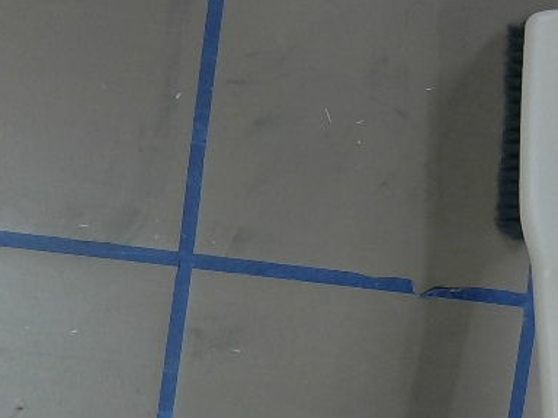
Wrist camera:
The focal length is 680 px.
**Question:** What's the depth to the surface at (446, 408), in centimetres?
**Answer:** ~45.7 cm

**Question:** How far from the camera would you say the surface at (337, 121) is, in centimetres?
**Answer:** ~44.2 cm

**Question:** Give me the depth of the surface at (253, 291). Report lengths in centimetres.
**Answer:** ~44.6 cm

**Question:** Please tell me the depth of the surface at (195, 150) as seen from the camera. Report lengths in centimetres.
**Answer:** ~44.0 cm

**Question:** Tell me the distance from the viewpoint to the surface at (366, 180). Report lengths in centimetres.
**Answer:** ~44.6 cm

